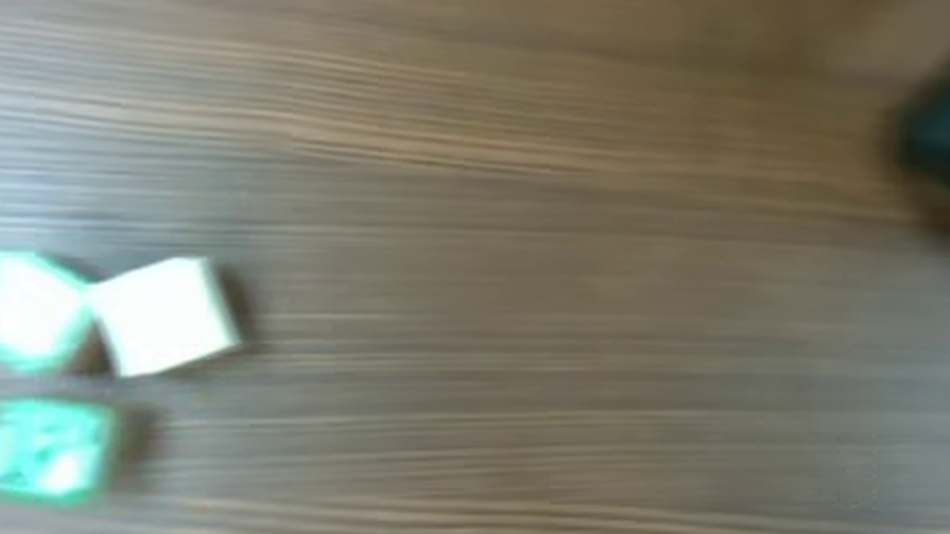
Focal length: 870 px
Question: open gripper how much for the pale whitish block @ (159, 307)? Answer in a sentence.
Answer: The pale whitish block @ (159, 307) is approximately 36 mm in width.

